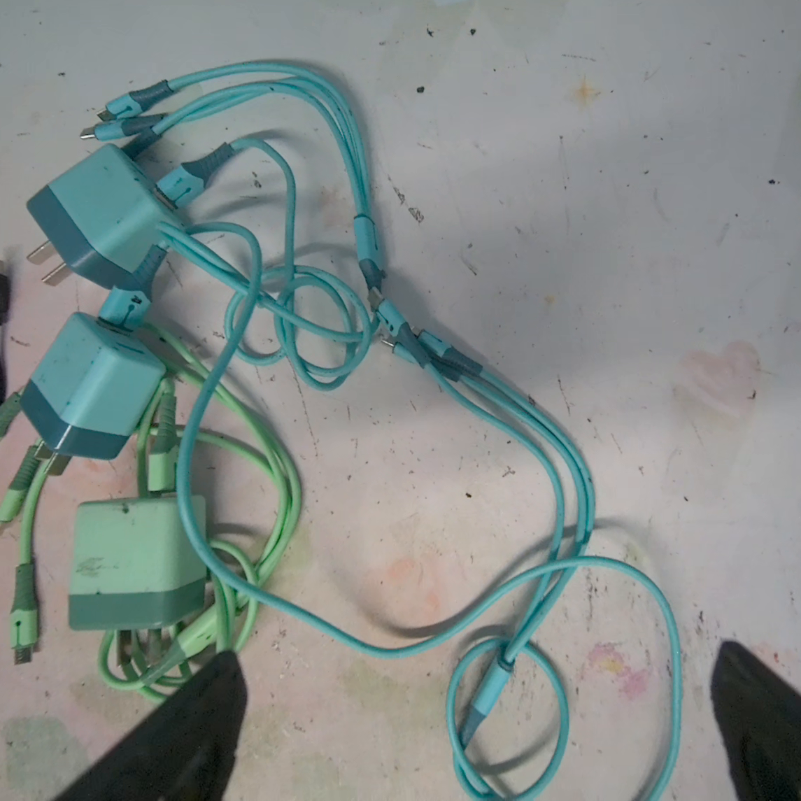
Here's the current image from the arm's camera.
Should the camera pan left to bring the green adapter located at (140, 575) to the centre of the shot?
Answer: yes
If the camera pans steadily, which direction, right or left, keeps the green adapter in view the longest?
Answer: left
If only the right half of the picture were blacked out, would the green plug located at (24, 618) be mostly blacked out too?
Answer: no
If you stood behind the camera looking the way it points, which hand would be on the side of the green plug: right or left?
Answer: left
